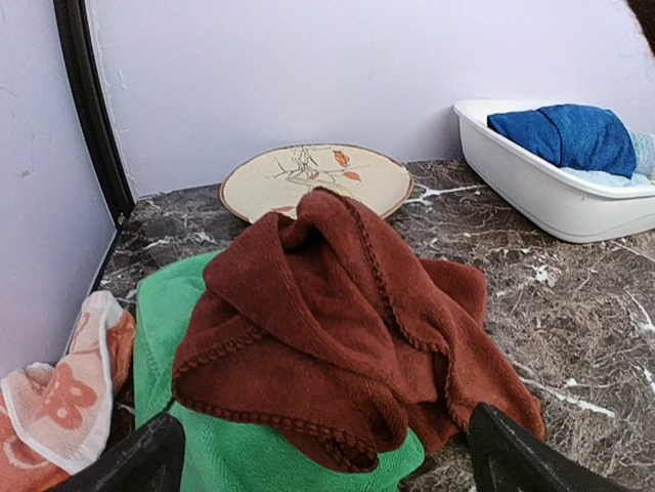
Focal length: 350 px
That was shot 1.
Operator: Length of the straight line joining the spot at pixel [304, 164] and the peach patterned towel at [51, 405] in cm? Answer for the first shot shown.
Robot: Approximately 36.7 cm.
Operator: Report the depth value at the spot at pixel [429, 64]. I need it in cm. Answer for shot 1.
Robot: Approximately 41.2 cm.
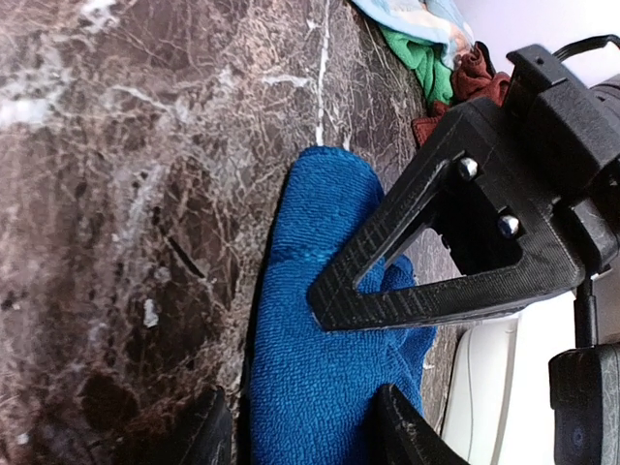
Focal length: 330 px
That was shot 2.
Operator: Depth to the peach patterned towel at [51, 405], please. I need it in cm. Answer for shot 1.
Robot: Approximately 16.4 cm.
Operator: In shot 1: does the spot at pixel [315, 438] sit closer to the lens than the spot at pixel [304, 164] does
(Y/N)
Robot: Y.
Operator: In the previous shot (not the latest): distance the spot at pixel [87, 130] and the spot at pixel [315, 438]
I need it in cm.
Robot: Approximately 43.3 cm.
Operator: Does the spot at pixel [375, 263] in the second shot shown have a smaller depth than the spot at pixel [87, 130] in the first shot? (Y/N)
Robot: Y.
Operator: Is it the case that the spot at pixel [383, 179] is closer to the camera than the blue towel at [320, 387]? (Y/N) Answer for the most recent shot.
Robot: N.
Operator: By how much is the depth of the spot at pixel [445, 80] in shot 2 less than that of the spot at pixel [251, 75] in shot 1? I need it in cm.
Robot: 10.0 cm.
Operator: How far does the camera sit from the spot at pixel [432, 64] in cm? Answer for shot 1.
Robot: Approximately 41.2 cm.
